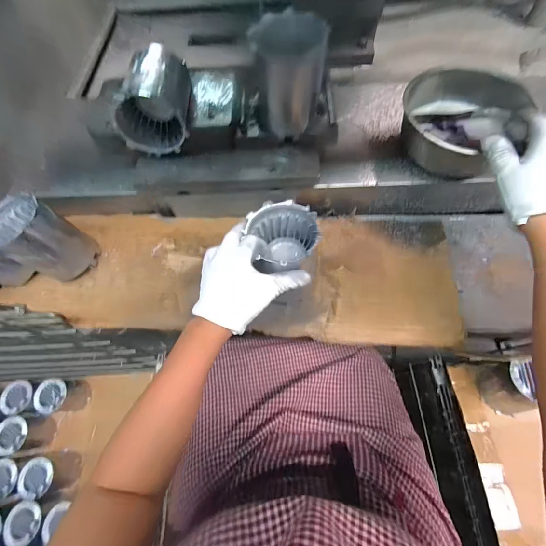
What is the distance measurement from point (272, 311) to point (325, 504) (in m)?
0.246

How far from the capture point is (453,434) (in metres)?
0.642

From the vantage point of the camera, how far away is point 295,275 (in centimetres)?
36.5

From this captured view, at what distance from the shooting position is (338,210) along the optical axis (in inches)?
21.40

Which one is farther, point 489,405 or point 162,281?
point 489,405

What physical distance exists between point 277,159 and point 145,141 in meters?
0.196

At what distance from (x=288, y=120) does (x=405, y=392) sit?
79.6 centimetres

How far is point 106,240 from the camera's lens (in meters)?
0.529

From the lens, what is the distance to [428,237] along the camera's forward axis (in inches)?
19.26

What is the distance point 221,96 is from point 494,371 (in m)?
0.713

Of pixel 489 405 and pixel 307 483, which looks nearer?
pixel 307 483

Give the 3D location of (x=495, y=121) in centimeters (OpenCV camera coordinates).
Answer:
(36.0, -24.6, 49.0)

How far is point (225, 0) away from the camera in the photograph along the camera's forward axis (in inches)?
37.44

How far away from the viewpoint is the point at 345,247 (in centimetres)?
49.4

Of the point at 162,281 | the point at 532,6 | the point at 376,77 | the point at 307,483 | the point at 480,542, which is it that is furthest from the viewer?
the point at 532,6

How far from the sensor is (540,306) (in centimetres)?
30.7

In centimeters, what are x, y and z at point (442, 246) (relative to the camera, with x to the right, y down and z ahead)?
(26.7, -4.2, 47.8)

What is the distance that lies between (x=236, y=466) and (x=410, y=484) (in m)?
0.255

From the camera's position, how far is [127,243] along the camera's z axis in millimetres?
519

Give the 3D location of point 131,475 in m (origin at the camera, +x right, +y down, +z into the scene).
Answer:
(-0.140, 0.200, 0.300)

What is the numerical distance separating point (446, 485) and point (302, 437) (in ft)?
1.353

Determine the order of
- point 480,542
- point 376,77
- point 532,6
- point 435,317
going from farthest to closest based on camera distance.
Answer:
point 532,6
point 376,77
point 480,542
point 435,317

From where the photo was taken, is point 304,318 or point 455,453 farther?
point 455,453
